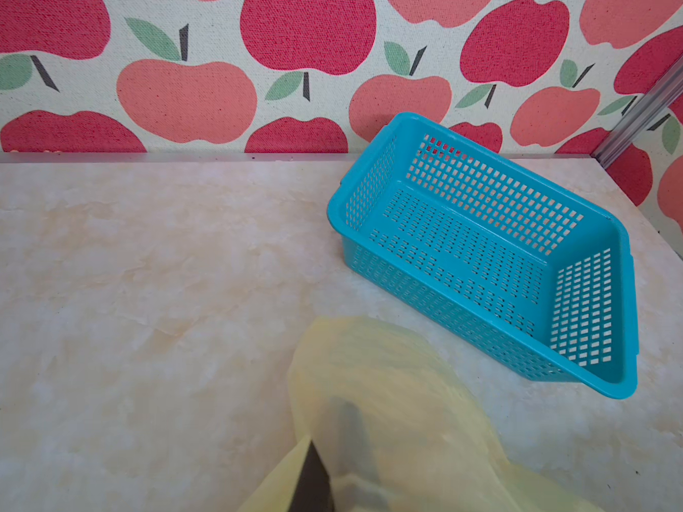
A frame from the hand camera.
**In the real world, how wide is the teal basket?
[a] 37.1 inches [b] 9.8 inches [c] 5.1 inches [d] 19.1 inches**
b

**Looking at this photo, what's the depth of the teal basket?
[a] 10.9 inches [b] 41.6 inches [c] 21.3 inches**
c

